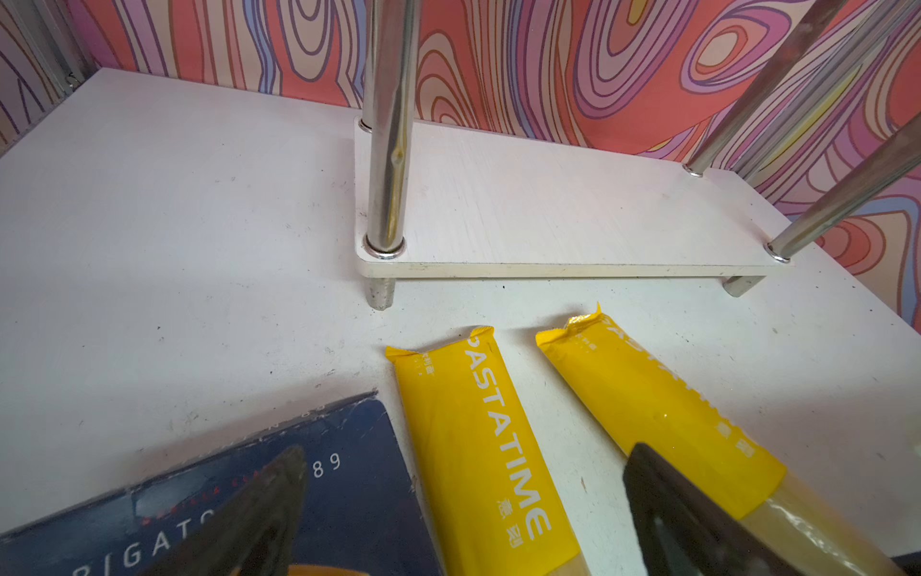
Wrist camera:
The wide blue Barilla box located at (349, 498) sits 8 cm from the gripper's fingertips.
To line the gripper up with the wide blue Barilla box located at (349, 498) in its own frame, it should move 5 cm to the left and 5 cm down.
